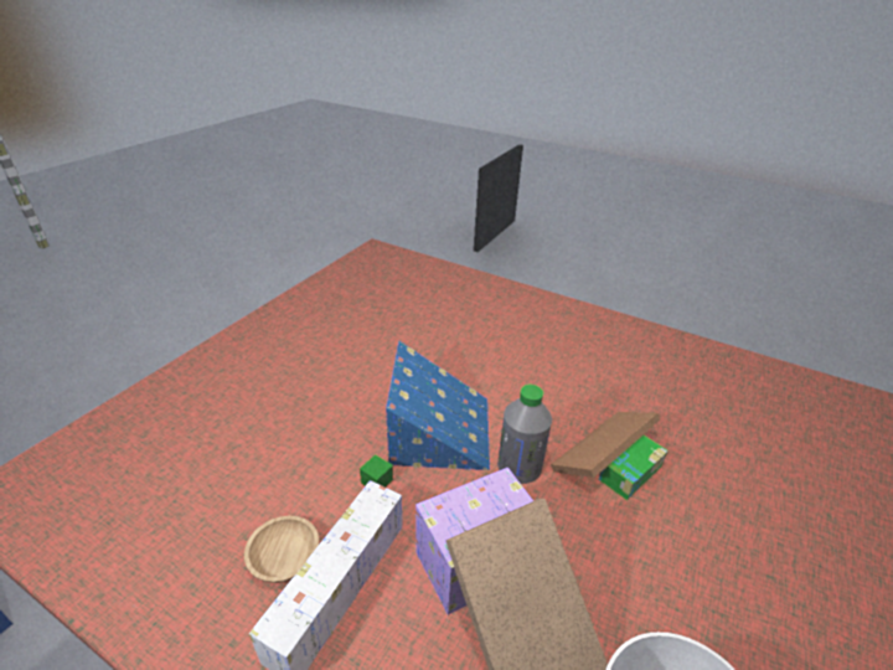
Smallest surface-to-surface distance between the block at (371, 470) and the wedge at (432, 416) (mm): 16
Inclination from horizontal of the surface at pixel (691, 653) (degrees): 89
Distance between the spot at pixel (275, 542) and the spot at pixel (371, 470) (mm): 146
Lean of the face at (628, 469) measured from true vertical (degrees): 90
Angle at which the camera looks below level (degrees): 36
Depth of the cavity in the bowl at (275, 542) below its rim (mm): 17
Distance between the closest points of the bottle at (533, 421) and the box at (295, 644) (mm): 163
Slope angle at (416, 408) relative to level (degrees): 38
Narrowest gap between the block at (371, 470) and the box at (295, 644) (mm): 29
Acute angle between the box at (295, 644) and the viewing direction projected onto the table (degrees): 26
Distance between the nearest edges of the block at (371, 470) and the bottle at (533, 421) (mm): 152
